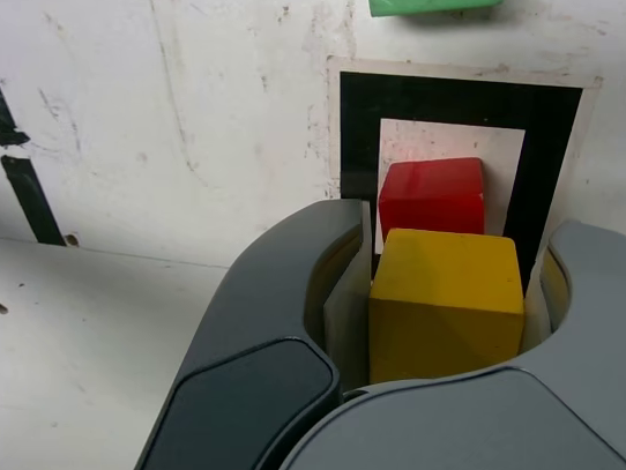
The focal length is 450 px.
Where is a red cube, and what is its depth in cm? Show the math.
Position in the image: (424, 194)
Edge pixels: (379, 201), (482, 195)
Size in pixels = sqrt((482 - 379)**2 + (201 - 195)**2) = 103 px
Real size ~ 3.8 cm
Distance from the camera = focal length * real size / size in pixels = 450 * 3.8 / 103 = 16.6 cm
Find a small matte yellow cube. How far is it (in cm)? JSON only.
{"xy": [449, 325], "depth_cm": 11.0}
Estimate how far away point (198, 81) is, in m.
0.200
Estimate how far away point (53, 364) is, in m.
0.344
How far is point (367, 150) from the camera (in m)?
0.204
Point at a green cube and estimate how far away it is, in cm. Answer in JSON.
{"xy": [401, 1], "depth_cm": 13.7}
